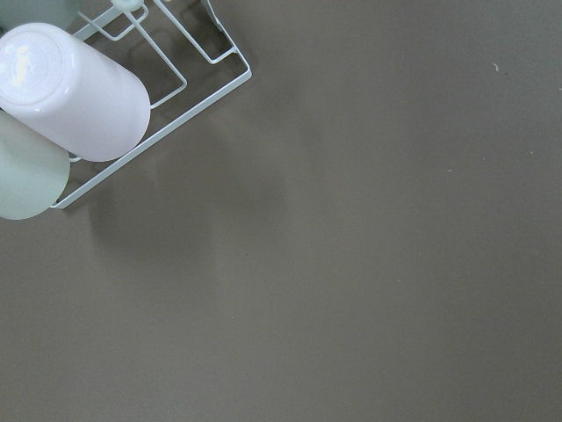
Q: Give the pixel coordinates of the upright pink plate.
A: I don't see an upright pink plate.
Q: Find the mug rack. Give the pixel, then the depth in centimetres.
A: column 171, row 126, 39cm
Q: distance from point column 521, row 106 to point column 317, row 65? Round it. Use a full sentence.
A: Measured point to point, point column 521, row 106 and point column 317, row 65 are 19cm apart.
